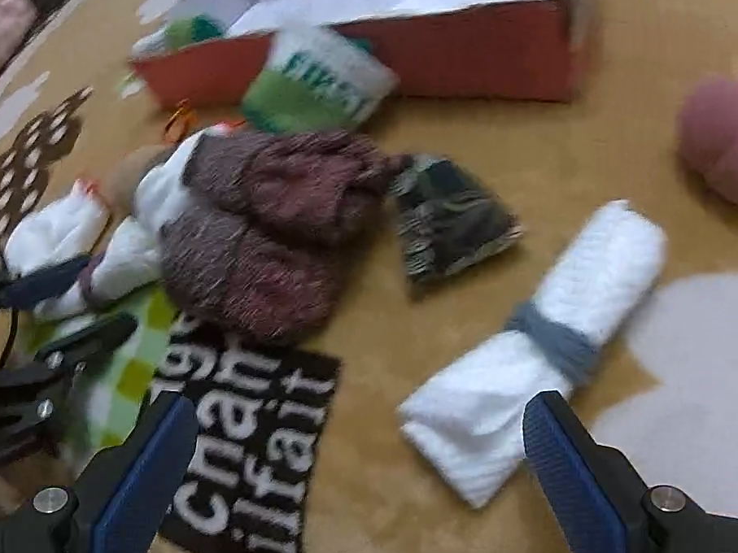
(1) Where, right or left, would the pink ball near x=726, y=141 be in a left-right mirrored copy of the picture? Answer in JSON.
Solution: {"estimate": "left"}
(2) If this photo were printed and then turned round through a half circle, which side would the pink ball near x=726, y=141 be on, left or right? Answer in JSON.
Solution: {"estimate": "left"}
